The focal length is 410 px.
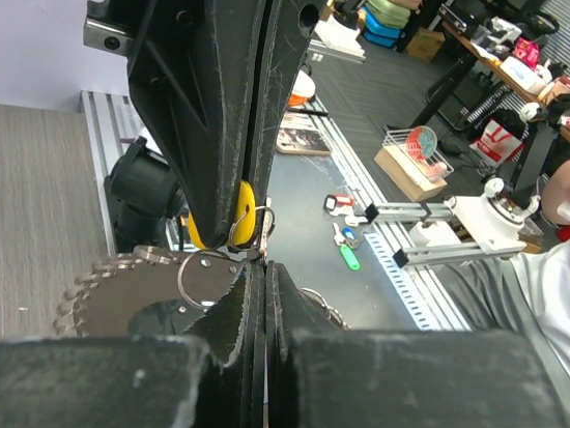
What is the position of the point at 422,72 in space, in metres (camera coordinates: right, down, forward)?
(1.561, -1.615, 4.664)

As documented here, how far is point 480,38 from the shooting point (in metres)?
2.619

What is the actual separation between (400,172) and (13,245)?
95.00 inches

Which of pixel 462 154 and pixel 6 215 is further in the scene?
pixel 462 154

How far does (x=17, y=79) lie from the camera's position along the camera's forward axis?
627 mm

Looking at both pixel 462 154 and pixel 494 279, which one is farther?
pixel 462 154

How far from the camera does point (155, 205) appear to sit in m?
0.455

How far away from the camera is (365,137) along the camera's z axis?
290.7 centimetres

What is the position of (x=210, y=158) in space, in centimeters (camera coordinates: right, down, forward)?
(-2.4, -1.8, 13.2)

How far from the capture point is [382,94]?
142.38 inches

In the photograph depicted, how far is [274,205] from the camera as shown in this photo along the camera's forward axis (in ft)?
2.371

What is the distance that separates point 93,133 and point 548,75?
2.806m

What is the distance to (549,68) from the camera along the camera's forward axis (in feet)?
8.810

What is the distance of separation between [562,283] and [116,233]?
0.949m

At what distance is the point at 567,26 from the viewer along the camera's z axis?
11.551 ft

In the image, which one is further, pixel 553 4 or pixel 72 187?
pixel 553 4

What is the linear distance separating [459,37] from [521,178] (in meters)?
2.147

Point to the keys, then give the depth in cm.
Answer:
(340,237), 74.1 cm
